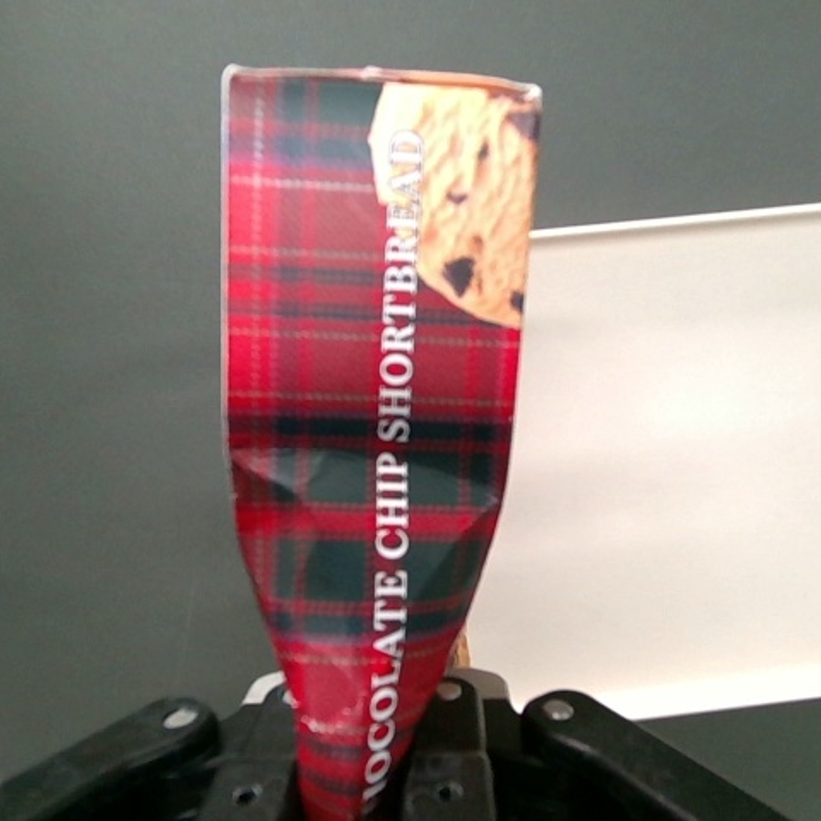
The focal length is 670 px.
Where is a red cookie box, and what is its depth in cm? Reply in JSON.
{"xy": [375, 428], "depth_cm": 8.2}
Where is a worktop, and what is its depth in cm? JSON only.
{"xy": [50, 342], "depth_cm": 32.3}
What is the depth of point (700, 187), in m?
0.311
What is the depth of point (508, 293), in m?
0.082
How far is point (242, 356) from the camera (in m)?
0.080
